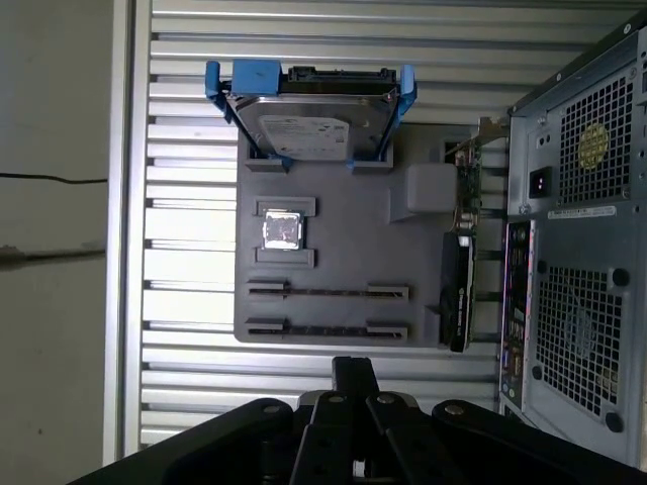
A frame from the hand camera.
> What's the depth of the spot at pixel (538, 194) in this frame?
Roughly 33.6 cm from the viewpoint.
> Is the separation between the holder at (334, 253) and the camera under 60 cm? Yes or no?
yes
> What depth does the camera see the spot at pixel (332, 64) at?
37.5 cm, roughly.
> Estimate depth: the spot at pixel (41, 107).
Its depth is about 121.8 cm.
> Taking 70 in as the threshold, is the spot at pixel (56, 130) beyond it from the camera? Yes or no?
no
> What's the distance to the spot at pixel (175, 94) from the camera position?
It's 37.9 cm away.
